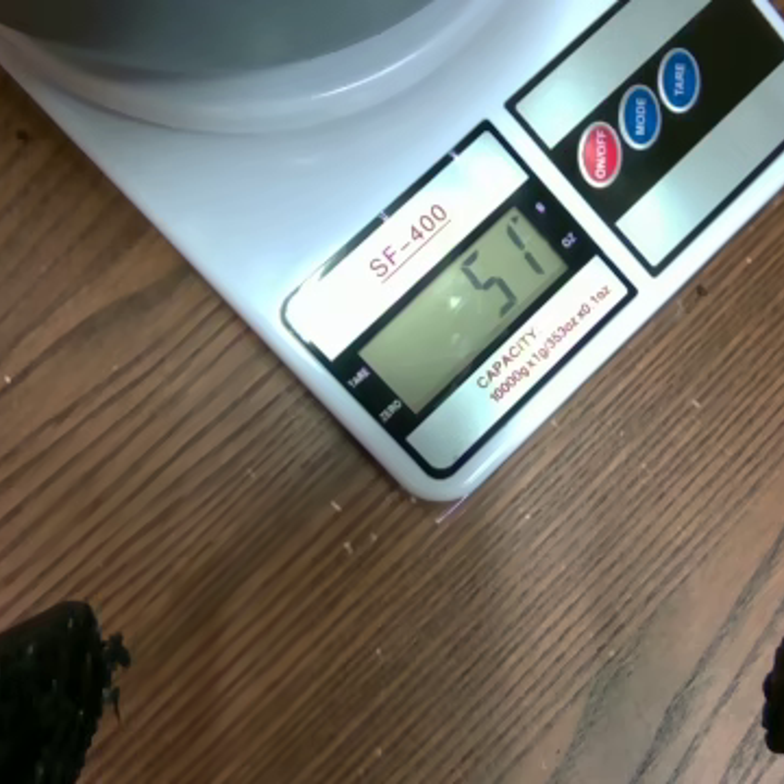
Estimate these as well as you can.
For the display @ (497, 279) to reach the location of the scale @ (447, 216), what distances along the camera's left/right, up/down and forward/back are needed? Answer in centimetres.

1.2 cm to the left, 1.5 cm up and 0.2 cm back.

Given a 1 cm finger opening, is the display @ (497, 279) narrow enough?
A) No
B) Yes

A

